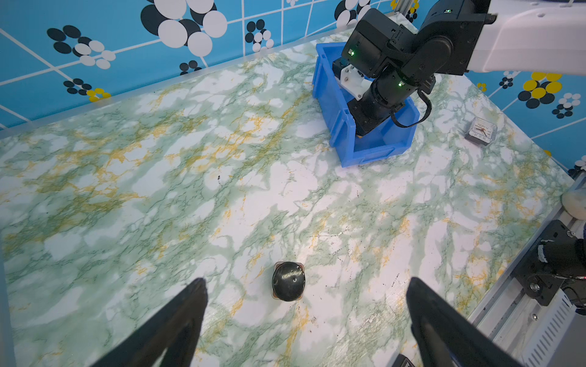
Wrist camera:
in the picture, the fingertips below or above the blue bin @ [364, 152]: below
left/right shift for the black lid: left 15 millimetres
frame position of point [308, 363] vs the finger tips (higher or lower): lower
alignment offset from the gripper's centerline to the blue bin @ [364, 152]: right 132 millimetres, down 65 millimetres
